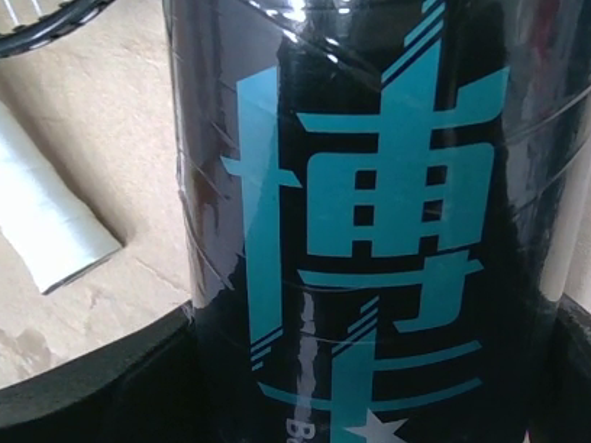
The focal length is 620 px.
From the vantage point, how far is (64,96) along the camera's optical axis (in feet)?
0.821

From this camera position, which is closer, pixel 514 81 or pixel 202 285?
pixel 514 81

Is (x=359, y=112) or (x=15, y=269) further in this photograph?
(x=15, y=269)

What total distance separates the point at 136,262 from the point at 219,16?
0.664 feet

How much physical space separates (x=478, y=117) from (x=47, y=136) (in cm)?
22.7

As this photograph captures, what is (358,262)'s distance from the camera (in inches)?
3.02

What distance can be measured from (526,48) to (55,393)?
7.3 cm

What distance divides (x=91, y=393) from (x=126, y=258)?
0.181 m

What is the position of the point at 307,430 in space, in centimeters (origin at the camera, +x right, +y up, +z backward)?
(0.2, -3.0, -9.3)

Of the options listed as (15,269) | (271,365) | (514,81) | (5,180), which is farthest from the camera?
(15,269)

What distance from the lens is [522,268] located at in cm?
8.1

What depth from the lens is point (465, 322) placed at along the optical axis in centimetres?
8.2

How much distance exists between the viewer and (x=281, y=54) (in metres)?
0.067

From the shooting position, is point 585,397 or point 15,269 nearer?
point 585,397

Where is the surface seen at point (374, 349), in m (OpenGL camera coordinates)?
(0.011, -0.017, -0.083)

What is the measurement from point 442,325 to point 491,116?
3.0 cm

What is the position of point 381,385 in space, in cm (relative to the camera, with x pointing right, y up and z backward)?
(1.2, -2.3, -8.6)

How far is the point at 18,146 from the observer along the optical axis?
24.4 centimetres

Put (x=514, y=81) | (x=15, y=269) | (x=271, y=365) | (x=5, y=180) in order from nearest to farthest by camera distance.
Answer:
(x=514, y=81), (x=271, y=365), (x=5, y=180), (x=15, y=269)

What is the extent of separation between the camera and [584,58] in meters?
0.067

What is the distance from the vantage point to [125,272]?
0.267 metres

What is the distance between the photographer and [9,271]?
0.985 feet

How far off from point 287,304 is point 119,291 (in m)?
0.202
